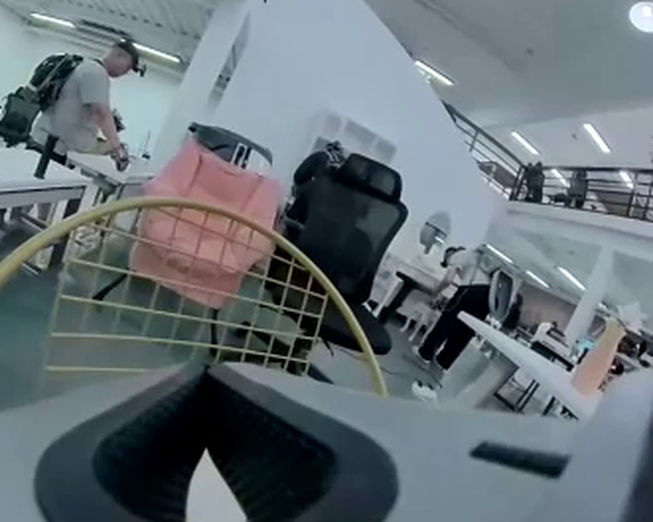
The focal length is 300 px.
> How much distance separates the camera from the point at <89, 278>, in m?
approx. 1.17m
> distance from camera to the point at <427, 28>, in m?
approx. 6.19m
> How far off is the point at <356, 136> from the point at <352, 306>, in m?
approx. 2.61m
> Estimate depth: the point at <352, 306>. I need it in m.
approx. 1.49m
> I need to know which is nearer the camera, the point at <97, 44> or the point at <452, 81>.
the point at <97, 44>
